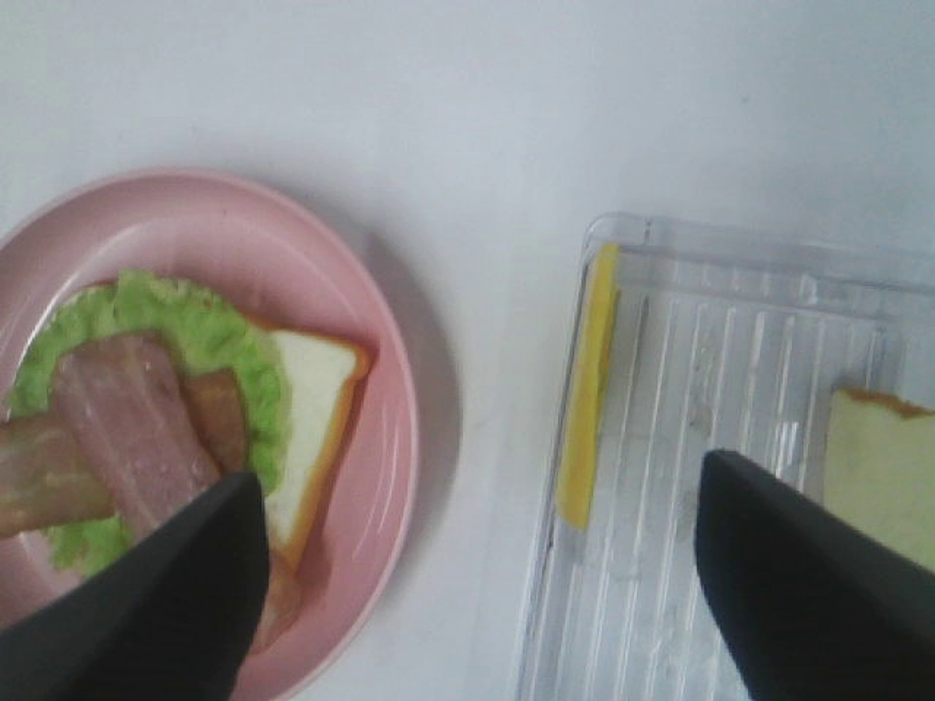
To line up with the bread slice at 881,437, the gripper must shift right.
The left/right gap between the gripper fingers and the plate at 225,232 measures 9.6 centimetres left.
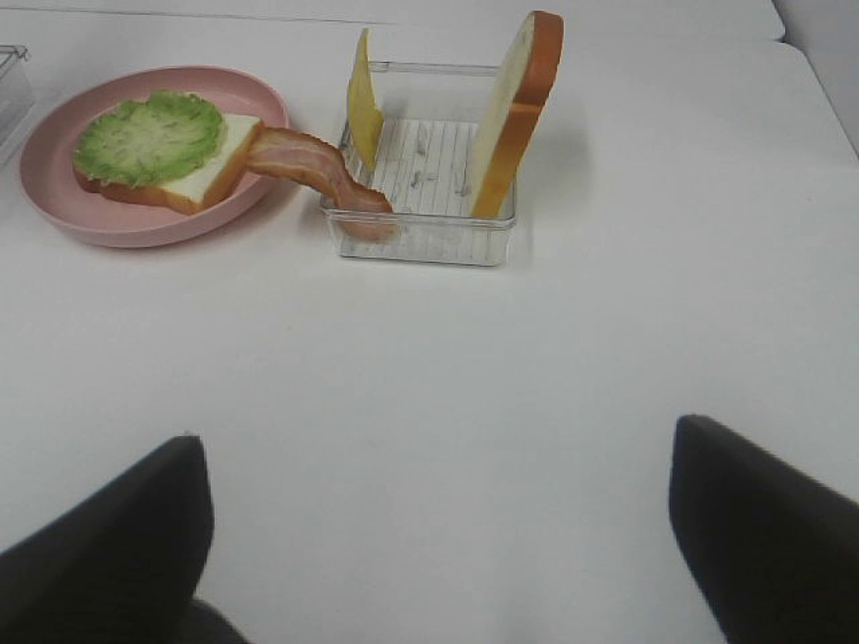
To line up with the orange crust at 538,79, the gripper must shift right.
